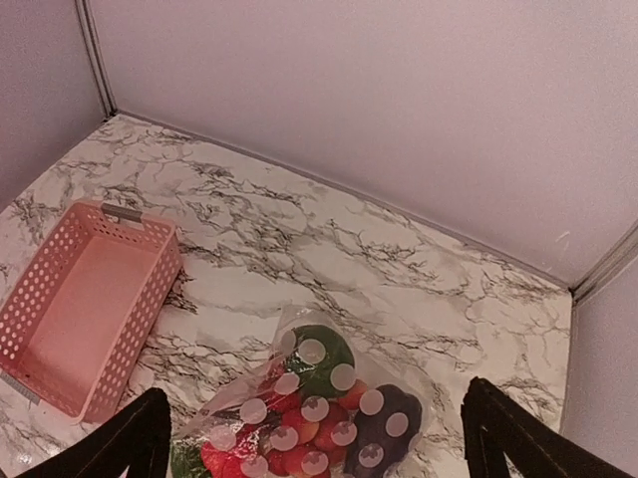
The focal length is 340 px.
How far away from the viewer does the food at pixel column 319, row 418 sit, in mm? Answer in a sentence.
The z-distance from the camera to the food at pixel column 319, row 418 is 287 mm.
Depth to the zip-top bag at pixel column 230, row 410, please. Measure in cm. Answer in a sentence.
The range from the camera to the zip-top bag at pixel column 230, row 410 is 29.9 cm.
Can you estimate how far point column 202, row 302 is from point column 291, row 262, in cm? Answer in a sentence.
From point column 291, row 262 to point column 202, row 302 it is 14.4 cm.
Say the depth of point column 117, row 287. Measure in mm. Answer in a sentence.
In this image, the depth of point column 117, row 287 is roughly 463 mm.
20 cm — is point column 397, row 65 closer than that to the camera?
no
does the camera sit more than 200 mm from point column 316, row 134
yes
